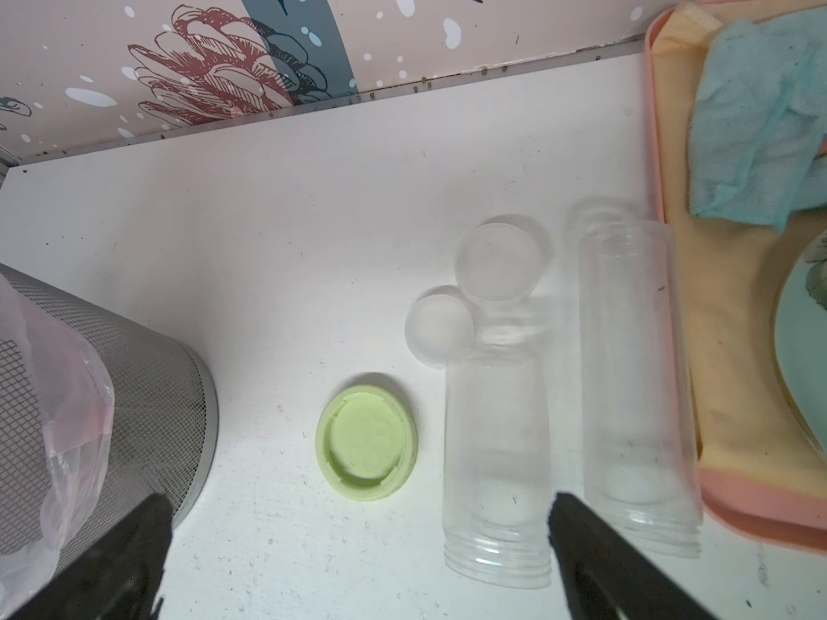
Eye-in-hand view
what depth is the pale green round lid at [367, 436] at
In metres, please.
0.304 metres
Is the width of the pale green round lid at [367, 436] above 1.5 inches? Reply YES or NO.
YES
